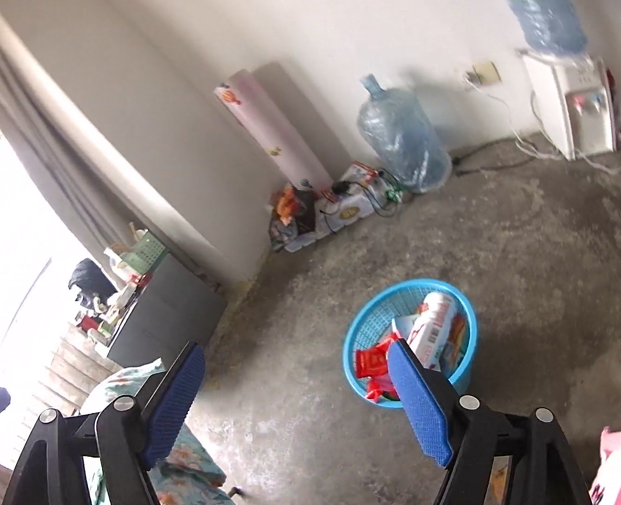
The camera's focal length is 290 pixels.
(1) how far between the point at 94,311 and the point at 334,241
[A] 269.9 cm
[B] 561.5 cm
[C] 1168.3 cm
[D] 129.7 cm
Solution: [D]
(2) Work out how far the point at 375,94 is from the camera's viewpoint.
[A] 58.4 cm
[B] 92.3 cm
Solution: [B]
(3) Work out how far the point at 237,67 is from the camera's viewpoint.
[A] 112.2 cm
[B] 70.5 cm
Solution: [A]
